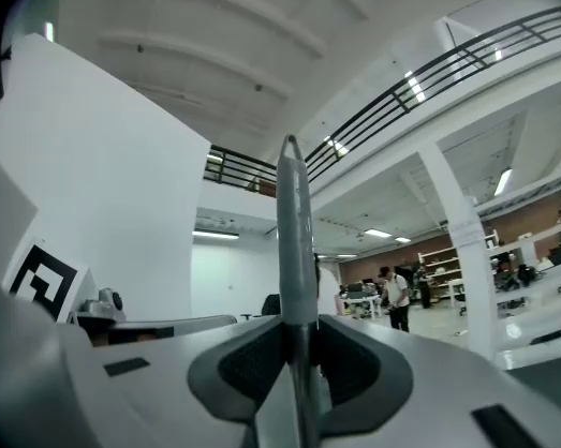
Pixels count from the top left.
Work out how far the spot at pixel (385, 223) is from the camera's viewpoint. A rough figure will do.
It's 391 cm away.
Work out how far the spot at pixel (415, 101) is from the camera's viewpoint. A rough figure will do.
It's 158 cm away.
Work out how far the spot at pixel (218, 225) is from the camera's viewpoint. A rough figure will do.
It's 329 cm away.
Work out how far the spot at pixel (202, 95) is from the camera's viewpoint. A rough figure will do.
It's 357 cm away.
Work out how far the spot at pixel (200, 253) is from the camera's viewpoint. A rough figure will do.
It's 312 cm away.
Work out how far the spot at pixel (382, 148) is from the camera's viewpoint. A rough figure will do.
It's 165 cm away.
